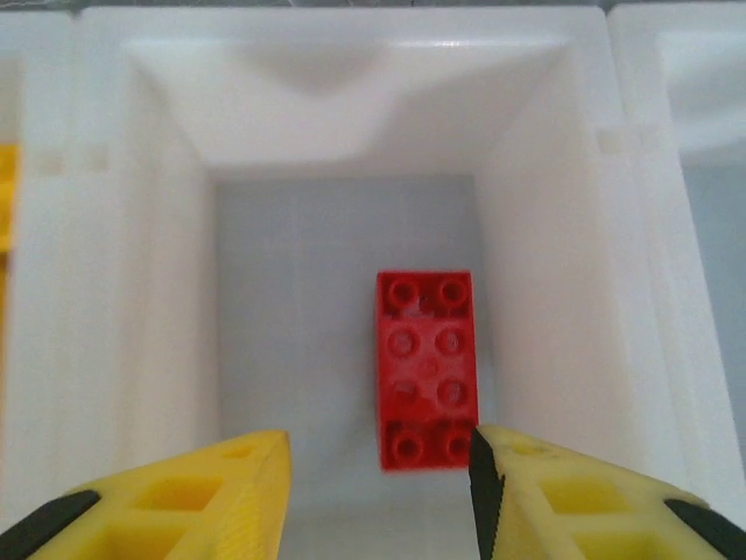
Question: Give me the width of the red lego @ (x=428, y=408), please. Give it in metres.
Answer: Probably around 0.031 m.

